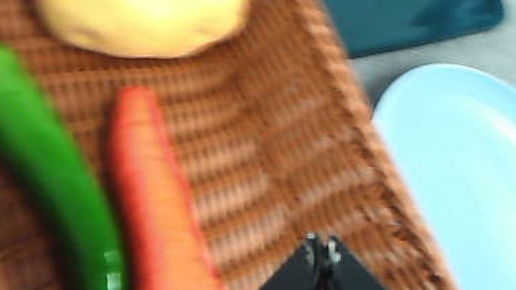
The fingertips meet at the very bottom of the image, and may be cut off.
Operator: How far left or right of the fingertips is the brown wicker basket at x=286, y=145, in inches? Answer in a sentence.
Robot: The side offset from the fingertips to the brown wicker basket at x=286, y=145 works out to 0.8 inches left.
Operator: How far left or right of the fingertips is the green chili pepper at x=39, y=167, in inches? Answer in a sentence.
Robot: The side offset from the fingertips to the green chili pepper at x=39, y=167 works out to 4.2 inches left.
Operator: How far left or right of the fingertips is the red-orange carrot at x=158, y=229, in inches? Answer in a sentence.
Robot: The side offset from the fingertips to the red-orange carrot at x=158, y=229 works out to 2.6 inches left.
Operator: From the fingertips, how far forward (along the gripper axis) is the green chili pepper at x=39, y=167, in inches? Answer in a sentence.
Robot: Along the tool axis, the green chili pepper at x=39, y=167 sits beyond the tool tip by 4.3 inches.
Operator: What distance along the pointing axis separates the jaws from the red-orange carrot at x=158, y=229, in inches? Answer in a sentence.
Robot: The fingertips would draw level with the red-orange carrot at x=158, y=229 after a forward move of 4.5 inches.
